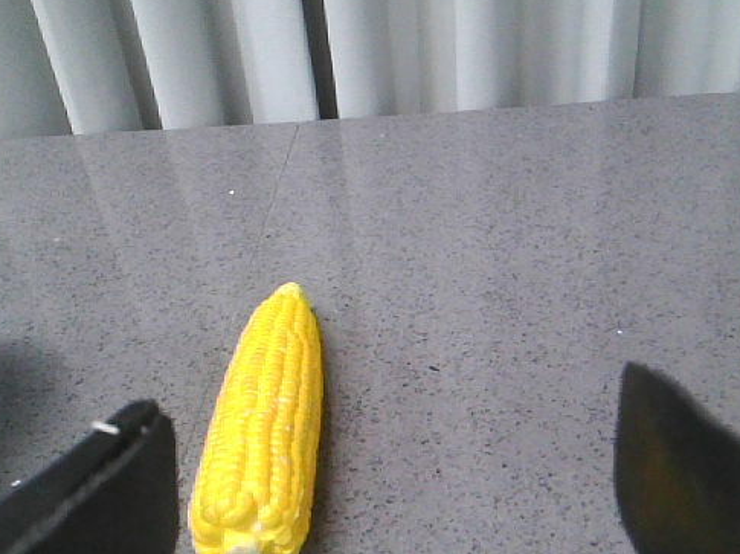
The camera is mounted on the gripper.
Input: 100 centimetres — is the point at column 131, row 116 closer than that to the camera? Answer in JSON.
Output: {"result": true}
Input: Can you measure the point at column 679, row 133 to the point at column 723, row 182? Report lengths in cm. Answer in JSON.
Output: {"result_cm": 9.0}
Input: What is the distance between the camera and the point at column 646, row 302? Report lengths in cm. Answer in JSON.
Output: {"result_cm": 43.8}
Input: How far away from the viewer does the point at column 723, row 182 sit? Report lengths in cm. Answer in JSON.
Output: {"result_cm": 54.4}
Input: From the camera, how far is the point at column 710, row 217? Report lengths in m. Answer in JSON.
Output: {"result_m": 0.507}
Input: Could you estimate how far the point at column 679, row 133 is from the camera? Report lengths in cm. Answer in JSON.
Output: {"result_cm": 61.9}
